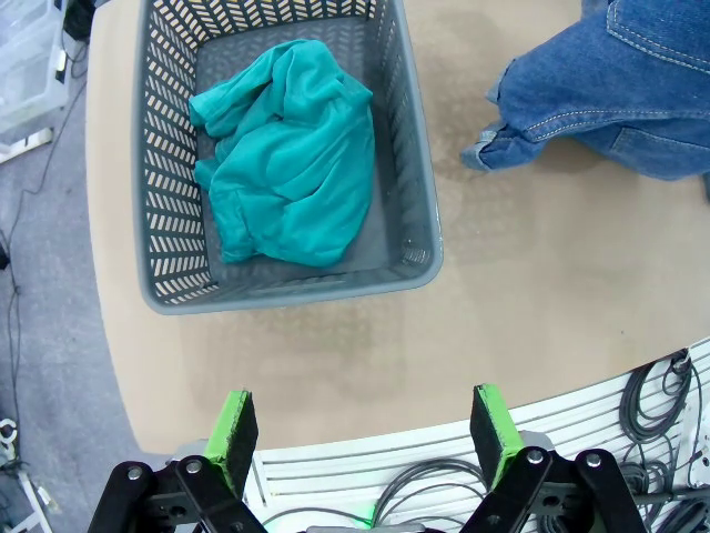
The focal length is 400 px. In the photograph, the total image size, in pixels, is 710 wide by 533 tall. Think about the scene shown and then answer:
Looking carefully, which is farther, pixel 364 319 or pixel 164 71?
pixel 364 319

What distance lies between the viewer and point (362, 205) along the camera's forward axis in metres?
0.362

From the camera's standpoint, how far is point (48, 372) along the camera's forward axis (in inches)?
50.62

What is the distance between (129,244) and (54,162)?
1348mm

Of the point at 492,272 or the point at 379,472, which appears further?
the point at 379,472

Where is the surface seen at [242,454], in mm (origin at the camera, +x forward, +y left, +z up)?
(110, 34, -57)

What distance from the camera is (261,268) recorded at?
15.52 inches

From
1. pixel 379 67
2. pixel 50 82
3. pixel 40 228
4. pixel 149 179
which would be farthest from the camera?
pixel 40 228

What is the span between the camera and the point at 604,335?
1.313 ft

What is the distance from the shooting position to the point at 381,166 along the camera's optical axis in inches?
15.36

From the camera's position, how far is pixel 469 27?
0.390m

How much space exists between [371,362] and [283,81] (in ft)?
0.916

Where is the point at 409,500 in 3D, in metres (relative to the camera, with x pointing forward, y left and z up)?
(0.550, -0.087, -0.363)

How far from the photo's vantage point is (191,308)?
0.273 metres

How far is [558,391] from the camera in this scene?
403mm

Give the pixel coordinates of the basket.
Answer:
(416, 211)

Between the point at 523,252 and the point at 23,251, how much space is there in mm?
1789

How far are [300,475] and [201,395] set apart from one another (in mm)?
245
